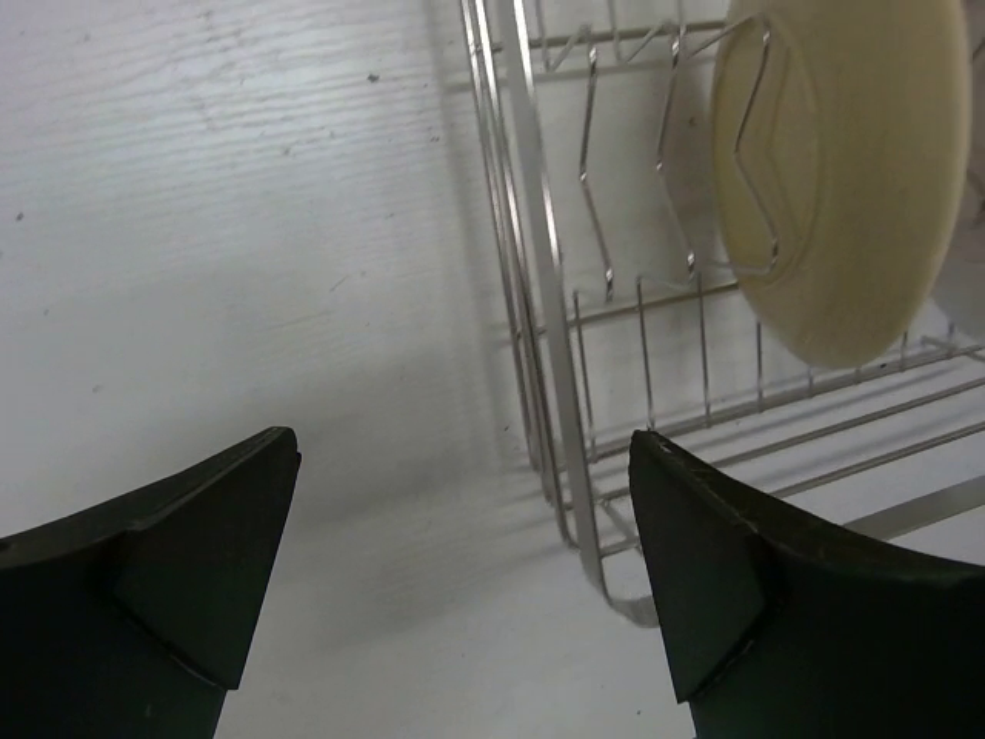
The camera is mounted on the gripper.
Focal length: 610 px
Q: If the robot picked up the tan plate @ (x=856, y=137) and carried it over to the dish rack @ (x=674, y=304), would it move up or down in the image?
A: down
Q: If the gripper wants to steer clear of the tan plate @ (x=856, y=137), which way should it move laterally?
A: left
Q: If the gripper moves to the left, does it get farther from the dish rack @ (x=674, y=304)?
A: yep
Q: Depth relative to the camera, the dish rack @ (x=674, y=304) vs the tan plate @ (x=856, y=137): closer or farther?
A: farther
